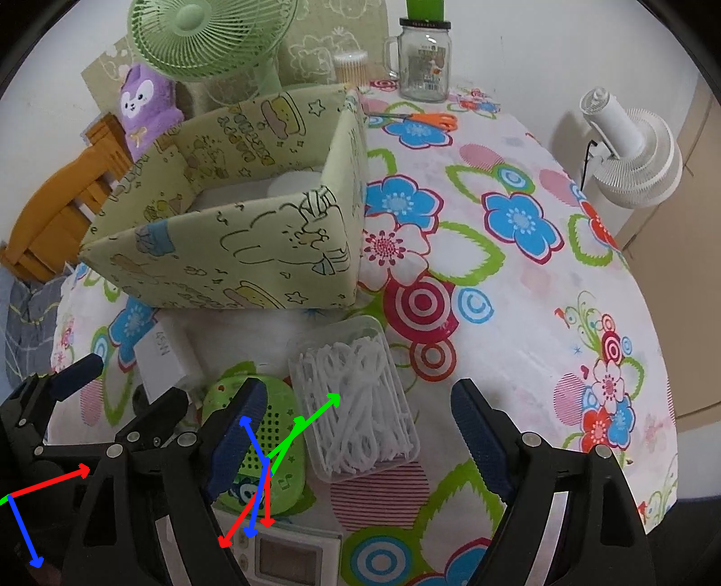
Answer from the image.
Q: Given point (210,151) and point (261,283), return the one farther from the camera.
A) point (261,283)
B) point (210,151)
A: B
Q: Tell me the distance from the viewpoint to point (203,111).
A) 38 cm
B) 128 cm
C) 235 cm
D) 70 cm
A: A
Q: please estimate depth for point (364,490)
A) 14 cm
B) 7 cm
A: A
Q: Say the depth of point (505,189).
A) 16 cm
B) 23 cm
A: B
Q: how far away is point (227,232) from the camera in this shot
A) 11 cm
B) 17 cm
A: A
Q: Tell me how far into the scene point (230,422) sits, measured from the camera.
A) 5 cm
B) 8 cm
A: B
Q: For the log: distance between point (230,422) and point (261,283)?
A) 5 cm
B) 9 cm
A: B
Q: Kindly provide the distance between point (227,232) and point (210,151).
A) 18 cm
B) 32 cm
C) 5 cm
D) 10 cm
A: A
